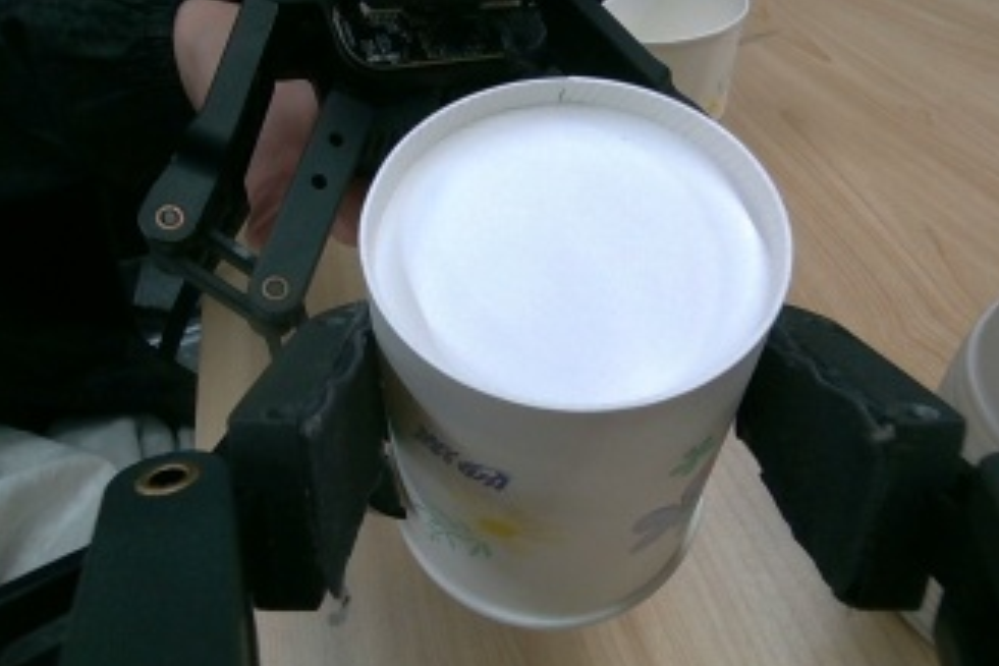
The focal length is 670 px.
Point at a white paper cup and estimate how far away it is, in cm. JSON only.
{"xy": [575, 224], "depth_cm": 8.5}
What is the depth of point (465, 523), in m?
0.09
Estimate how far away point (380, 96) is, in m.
0.15
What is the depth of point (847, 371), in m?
0.08
